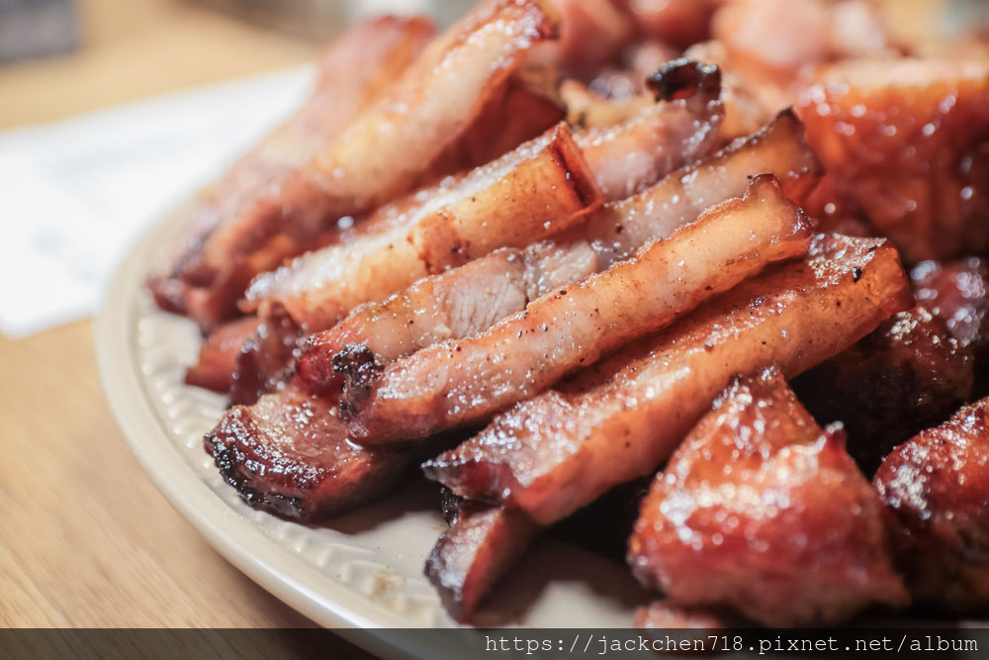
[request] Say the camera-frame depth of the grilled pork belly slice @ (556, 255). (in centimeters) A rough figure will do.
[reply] Relative to the camera, the grilled pork belly slice @ (556, 255) sits at a depth of 21 cm.
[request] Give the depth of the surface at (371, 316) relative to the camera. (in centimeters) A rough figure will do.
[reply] The z-distance from the camera to the surface at (371, 316) is 21 cm.
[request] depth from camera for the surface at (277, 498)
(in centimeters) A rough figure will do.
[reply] The depth of the surface at (277, 498) is 20 cm.
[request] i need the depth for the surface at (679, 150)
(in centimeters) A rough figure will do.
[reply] As far as I can tell, the surface at (679, 150) is 22 cm from the camera.
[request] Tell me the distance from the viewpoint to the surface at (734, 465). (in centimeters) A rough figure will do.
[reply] The distance between the lens and the surface at (734, 465) is 18 cm.
